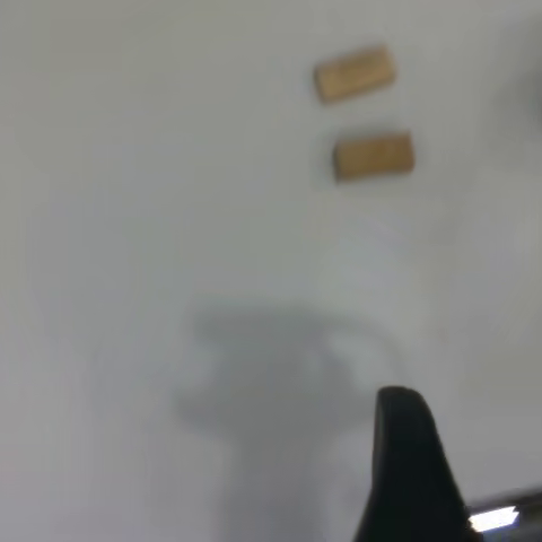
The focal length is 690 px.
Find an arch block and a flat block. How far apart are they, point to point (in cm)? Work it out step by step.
Arch block: at (373, 155), depth ~ 56.0 cm
Flat block: at (356, 73), depth ~ 58.4 cm
Difference across the image ~ 7.3 cm
Depth difference = 58.4 - 56.0 = 2.4 cm
Total distance = sqrt(difference across the image**2 + depth difference**2) = sqrt(7.3**2 + 2.4**2) = 7.7 cm
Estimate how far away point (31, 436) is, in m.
0.583
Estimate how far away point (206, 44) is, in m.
0.606
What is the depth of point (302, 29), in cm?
60.2
